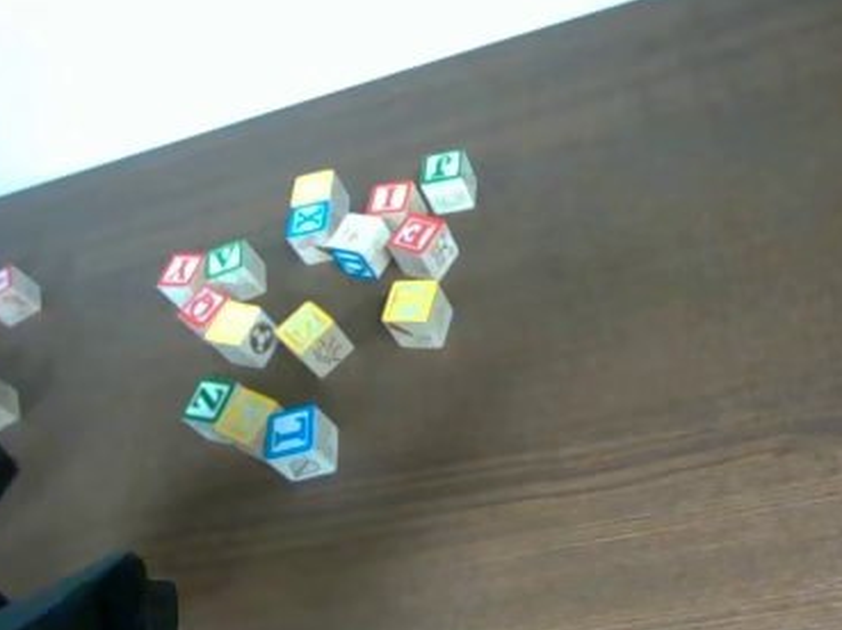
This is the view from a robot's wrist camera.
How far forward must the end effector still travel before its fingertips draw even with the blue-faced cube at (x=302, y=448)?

Approx. 28 centimetres

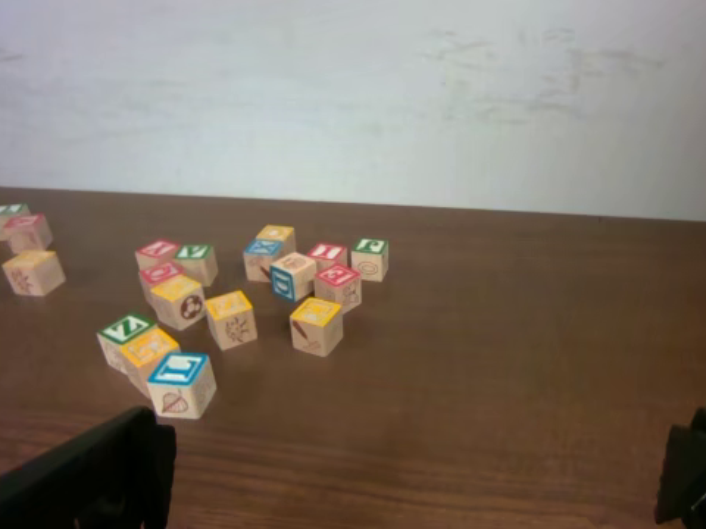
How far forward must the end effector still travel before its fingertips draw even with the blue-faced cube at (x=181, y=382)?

Approx. 17 centimetres

